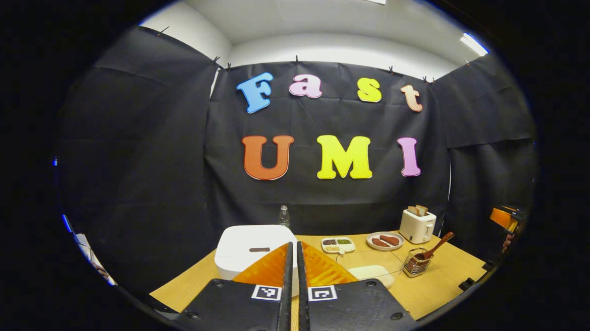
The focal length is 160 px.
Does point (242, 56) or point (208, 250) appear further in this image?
point (242, 56)

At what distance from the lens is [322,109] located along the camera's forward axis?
36.43 inches

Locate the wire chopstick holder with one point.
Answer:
[416,263]

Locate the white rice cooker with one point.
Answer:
[247, 242]

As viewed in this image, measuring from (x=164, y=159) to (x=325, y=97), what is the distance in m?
1.018

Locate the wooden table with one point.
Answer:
[449,281]

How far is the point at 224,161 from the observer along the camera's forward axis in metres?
0.907

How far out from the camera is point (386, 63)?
0.874 meters

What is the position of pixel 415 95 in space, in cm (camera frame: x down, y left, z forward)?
(-57.5, -83.0, 78.7)

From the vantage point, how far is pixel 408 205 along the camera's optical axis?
31.80 inches

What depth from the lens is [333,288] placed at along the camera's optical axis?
0.058 metres

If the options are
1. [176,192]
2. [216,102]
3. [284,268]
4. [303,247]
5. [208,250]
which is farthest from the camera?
[216,102]

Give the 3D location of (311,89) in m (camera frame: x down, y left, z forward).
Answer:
(-0.559, -0.102, 0.937)

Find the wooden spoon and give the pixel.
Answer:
(443, 240)

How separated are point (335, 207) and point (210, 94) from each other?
3.906 ft

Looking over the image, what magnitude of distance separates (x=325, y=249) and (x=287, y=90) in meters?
1.046

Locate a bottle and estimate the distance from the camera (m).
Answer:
[284,216], 0.703 m

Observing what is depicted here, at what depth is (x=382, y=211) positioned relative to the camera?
0.844 metres

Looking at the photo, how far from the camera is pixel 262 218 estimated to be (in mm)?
893

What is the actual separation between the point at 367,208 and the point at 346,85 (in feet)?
2.970

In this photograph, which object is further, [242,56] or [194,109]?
[242,56]

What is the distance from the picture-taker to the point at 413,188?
801 millimetres

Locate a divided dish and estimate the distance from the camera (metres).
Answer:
(338,244), 0.642 metres
